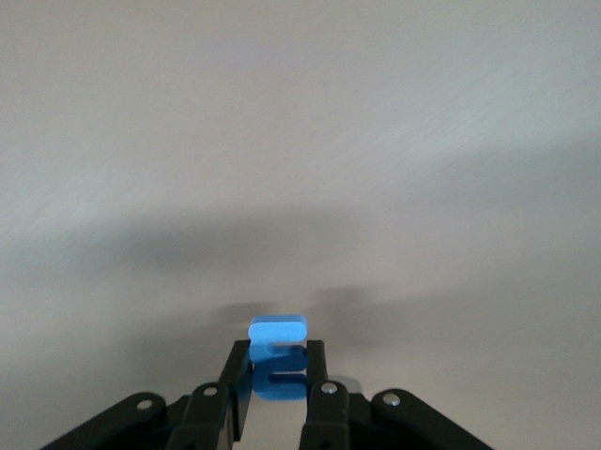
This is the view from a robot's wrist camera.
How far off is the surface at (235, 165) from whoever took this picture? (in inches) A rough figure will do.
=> Roughly 8 inches.
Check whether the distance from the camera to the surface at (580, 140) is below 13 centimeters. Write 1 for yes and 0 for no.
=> 0
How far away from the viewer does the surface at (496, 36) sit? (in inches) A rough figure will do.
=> Around 7 inches.
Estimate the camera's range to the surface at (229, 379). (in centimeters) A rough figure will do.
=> Its depth is about 13 centimeters.
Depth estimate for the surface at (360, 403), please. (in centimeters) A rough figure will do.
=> Estimated at 12 centimeters.
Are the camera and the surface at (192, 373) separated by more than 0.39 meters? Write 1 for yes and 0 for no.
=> 0
